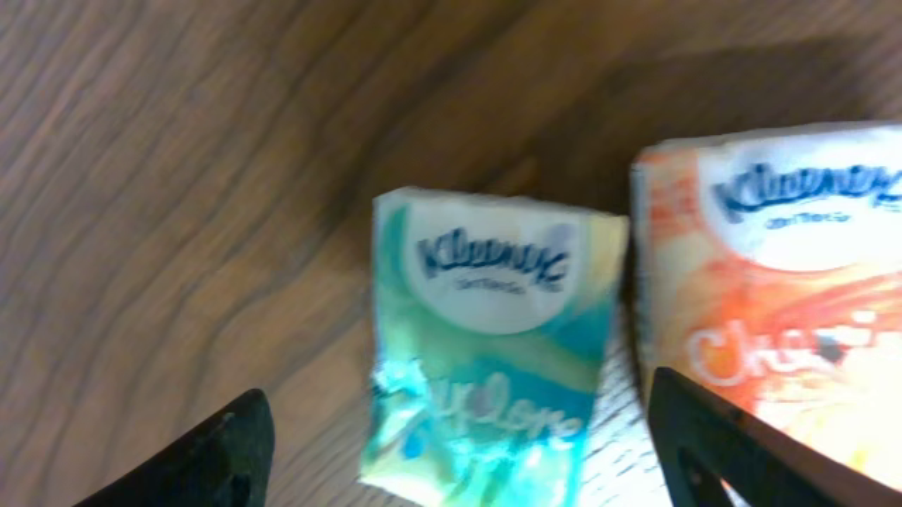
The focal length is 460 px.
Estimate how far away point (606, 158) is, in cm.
11.2
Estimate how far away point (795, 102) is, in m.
0.103
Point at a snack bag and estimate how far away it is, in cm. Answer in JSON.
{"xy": [496, 266], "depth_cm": 9.1}
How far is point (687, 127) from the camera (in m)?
0.107
